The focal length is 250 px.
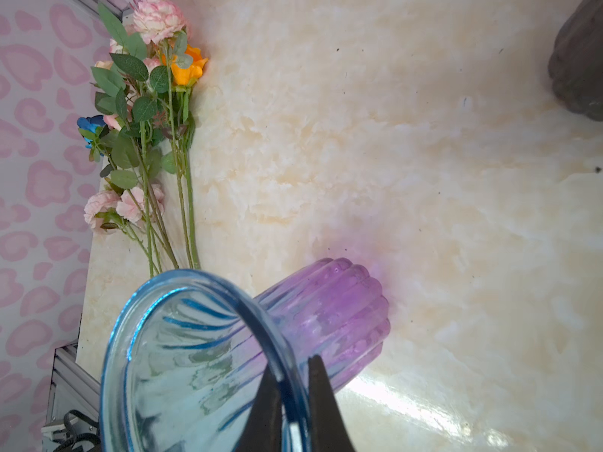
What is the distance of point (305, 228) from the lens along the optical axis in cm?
31.4

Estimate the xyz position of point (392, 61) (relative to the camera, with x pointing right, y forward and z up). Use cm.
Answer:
(9.9, 28.1, 16.9)

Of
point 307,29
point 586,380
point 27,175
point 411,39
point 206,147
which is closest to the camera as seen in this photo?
point 586,380

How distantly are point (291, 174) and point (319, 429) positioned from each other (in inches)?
11.31

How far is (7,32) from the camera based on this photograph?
438 millimetres

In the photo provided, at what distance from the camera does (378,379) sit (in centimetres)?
26.7

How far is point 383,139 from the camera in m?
0.280

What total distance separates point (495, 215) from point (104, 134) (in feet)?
1.958

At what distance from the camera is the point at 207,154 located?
39.2cm

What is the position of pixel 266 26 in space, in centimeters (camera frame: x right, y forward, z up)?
(-5.1, 35.9, 26.6)

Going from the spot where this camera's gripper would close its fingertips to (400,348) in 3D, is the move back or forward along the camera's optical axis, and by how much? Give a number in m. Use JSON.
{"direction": "forward", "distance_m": 0.166}

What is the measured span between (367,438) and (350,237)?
0.652 ft

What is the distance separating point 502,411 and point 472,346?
0.168ft

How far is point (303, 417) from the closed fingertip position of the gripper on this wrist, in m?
0.018

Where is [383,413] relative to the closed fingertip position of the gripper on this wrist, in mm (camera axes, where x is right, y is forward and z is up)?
(89, 169, -130)

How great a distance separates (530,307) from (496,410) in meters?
0.089

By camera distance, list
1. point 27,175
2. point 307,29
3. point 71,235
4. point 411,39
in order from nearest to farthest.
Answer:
point 411,39 → point 307,29 → point 27,175 → point 71,235

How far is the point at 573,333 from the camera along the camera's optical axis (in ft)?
0.685

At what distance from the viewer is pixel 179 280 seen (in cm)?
9.8

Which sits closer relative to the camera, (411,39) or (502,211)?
(502,211)

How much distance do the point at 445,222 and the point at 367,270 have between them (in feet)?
0.287

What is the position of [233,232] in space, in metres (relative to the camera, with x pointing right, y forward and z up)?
(-0.099, 0.361, -0.010)

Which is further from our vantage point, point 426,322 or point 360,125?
point 360,125

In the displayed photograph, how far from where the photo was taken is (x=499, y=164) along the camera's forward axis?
23.6 cm

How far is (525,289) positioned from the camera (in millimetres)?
223

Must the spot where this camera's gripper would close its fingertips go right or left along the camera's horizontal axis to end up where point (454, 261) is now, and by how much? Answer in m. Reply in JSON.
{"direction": "right", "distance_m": 0.149}
